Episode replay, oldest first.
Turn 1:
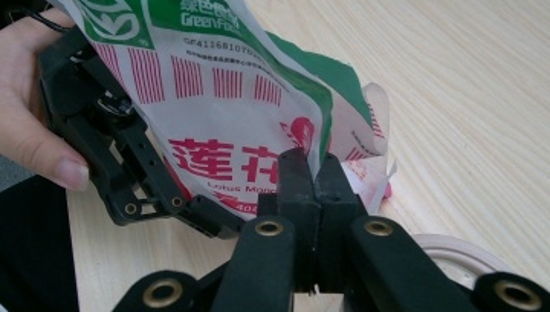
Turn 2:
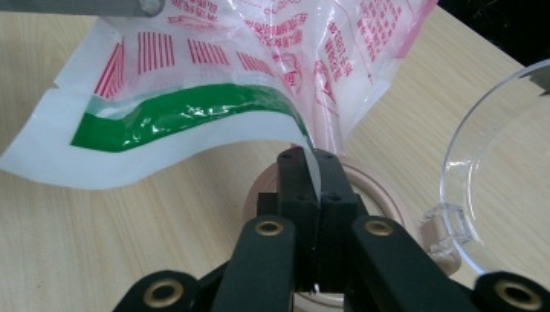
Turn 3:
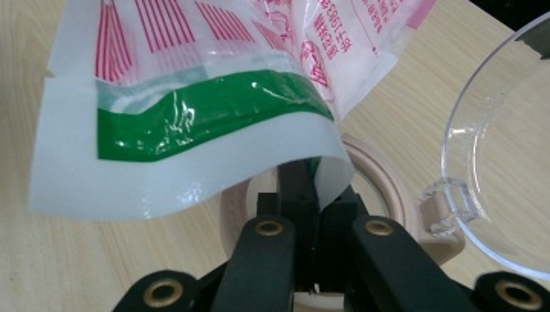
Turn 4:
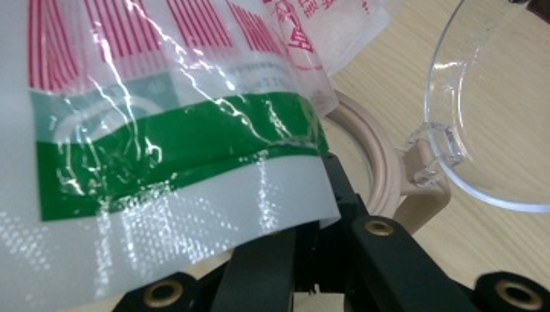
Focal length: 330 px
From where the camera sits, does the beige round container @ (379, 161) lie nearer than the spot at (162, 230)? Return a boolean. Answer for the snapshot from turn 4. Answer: False
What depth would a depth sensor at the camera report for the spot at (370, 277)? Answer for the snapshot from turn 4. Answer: 6.4 cm.
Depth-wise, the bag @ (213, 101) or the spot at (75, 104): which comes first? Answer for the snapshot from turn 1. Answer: The bag @ (213, 101).
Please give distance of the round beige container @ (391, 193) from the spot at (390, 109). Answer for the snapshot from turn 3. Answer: 18.7 cm.
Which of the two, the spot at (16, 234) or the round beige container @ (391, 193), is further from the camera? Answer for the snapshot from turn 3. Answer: The spot at (16, 234).
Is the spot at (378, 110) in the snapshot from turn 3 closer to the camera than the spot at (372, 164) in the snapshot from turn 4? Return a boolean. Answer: False
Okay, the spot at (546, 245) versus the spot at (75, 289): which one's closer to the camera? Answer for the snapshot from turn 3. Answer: The spot at (75, 289).
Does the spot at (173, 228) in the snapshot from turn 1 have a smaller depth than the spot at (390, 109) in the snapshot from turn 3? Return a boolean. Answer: True
